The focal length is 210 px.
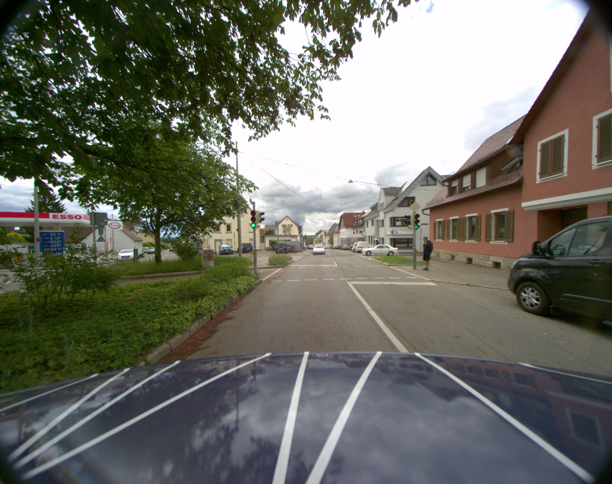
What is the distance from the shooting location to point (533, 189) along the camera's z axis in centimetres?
905

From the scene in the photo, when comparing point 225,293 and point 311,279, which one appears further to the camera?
point 311,279

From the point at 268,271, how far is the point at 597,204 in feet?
42.3

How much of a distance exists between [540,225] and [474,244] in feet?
14.0

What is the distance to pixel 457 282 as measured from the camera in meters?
8.39

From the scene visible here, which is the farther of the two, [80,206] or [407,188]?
[407,188]

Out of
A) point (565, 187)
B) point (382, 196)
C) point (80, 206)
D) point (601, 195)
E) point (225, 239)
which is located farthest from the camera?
point (225, 239)

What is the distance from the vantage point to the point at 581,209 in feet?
24.5

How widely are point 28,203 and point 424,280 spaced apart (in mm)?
10768

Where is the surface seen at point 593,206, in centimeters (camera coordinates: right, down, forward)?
(947, -127, 712)

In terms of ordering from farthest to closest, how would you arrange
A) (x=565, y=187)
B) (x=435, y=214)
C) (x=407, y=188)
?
(x=407, y=188), (x=435, y=214), (x=565, y=187)

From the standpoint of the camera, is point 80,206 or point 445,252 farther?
point 445,252

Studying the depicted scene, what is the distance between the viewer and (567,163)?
774 cm

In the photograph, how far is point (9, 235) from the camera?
45092mm

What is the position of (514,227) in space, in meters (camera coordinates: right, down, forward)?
(9.97, -0.80, 10.34)

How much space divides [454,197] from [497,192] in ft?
14.5

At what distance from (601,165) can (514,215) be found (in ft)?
12.3

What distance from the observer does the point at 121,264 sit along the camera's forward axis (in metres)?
11.3

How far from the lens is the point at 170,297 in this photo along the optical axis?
517 centimetres

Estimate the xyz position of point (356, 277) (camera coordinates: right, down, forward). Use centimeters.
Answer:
(227, 152, 991)

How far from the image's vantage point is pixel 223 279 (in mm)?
6274

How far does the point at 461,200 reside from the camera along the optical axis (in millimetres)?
13780

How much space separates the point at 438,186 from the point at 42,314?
115ft
